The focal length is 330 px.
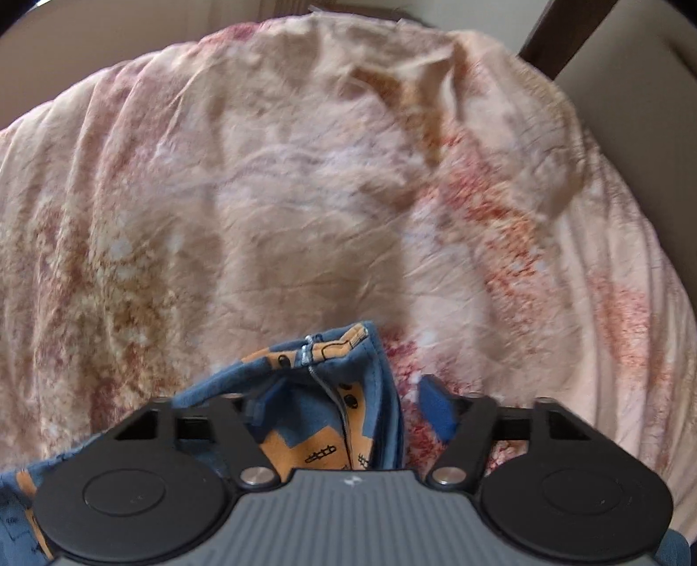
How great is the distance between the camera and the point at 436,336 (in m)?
0.197

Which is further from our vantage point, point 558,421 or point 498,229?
point 498,229

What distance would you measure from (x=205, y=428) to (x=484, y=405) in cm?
8.1

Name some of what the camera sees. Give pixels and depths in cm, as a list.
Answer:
- pants [333, 392]: 14.2 cm
- bed cover [306, 195]: 20.7 cm

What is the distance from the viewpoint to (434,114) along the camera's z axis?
0.309 m

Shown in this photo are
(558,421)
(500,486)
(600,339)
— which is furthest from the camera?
(600,339)

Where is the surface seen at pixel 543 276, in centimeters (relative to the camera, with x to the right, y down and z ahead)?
(16.4, -0.7, 24.2)

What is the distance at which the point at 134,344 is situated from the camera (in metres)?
0.156

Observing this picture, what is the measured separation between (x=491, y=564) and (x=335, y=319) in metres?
0.160

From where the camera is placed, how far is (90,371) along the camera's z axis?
141 millimetres

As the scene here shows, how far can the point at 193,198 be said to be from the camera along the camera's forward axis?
0.190 metres

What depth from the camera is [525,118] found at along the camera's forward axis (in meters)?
0.342

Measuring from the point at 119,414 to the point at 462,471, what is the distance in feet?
0.581

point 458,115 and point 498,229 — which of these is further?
point 458,115

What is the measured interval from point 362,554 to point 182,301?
0.167 meters

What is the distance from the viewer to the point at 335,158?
8.94 inches

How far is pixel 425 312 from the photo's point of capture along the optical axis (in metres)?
0.204

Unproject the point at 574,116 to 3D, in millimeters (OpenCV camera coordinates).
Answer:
(357, -270, 380)
